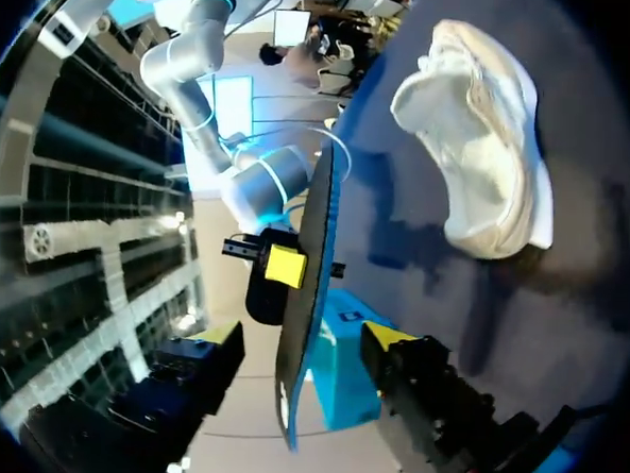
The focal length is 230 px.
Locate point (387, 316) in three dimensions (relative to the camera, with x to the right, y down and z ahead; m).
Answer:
(0.171, 0.186, 0.486)

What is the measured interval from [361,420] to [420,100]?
65.8cm

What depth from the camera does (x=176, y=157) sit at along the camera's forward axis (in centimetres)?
522.6

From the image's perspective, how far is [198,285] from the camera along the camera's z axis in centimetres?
626.8

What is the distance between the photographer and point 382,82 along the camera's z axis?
16.73 inches

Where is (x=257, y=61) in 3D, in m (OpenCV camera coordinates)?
(-0.583, -1.885, 1.810)

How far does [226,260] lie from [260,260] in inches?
94.79

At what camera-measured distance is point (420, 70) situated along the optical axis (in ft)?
0.947

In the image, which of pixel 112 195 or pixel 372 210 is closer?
pixel 372 210

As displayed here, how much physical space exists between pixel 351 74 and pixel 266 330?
2993 millimetres

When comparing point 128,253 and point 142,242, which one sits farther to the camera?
point 142,242

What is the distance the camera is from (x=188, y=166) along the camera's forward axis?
176.9cm

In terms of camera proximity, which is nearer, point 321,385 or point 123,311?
point 321,385

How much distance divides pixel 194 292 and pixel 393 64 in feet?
24.244

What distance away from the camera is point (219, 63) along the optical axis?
339 millimetres

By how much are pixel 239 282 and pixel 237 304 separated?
1.032ft

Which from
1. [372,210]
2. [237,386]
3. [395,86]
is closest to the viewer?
[395,86]

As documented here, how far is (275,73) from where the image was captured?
1847 mm

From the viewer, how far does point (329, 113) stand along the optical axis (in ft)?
6.701

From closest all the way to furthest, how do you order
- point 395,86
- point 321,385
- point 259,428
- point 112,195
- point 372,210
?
point 395,86 → point 372,210 → point 321,385 → point 259,428 → point 112,195

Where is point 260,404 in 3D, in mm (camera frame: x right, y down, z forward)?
(-509, 1655, 1714)

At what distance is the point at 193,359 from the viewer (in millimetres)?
61

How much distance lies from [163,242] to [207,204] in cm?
397.1
